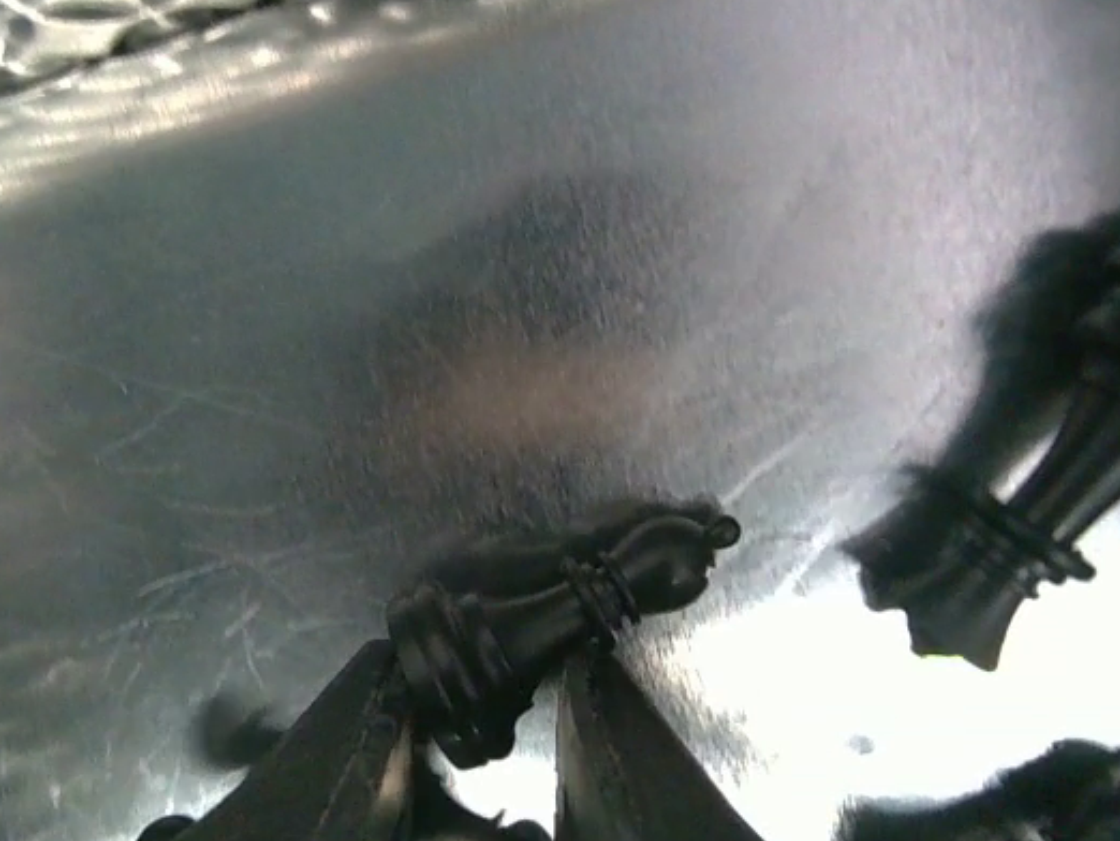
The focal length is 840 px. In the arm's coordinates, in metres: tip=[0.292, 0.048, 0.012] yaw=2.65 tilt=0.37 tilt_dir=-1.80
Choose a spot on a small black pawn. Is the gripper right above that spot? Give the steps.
Small black pawn: at (475, 655)
Spot straight below the gripper: (494, 679)
Error right in the picture ≈ -0.001 m
Error up in the picture ≈ 0.006 m
Picture right, in the arm's axes = (cos(yaw), sin(yaw)) = (cos(2.65), sin(2.65)) = (-0.882, 0.472)
Picture up, in the arm's axes = (-sin(yaw), cos(yaw)) = (-0.472, -0.882)
Move = error right × picture right + error up × picture up = -0.001 × (-0.882, 0.472) + 0.006 × (-0.472, -0.882) = (-0.002, -0.006) m
New position = tip + move = (0.292, 0.048) + (-0.002, -0.006) = (0.290, 0.042) m
Length of the move = √((-0.002)² + (-0.006)²) = 0.006 m
Lined up (within 0.02 m)? 0.006 < 0.02, so yes
